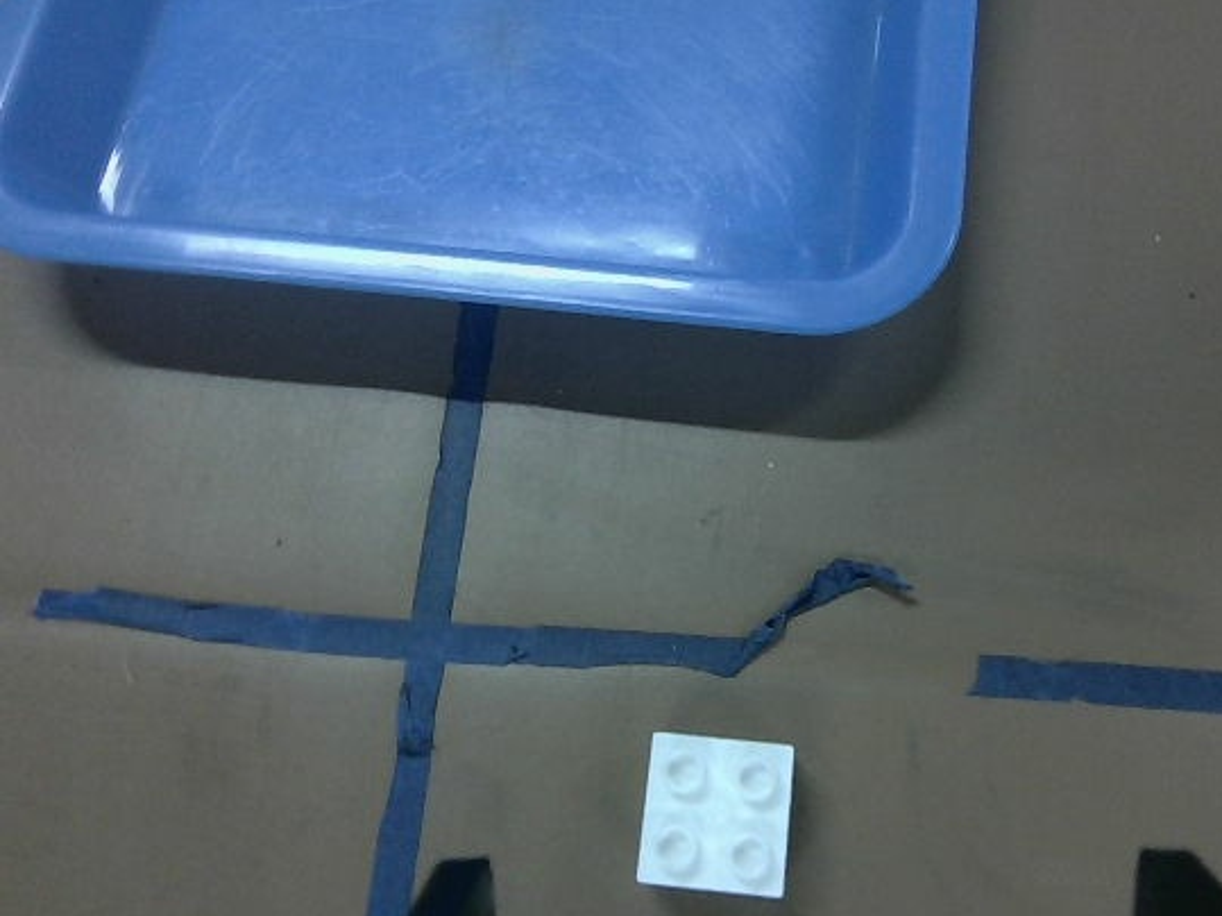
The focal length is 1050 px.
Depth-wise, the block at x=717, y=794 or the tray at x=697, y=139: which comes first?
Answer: the block
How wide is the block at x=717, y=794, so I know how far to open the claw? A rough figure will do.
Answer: 31 mm
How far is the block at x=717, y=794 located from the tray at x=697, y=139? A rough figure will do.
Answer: 182 mm
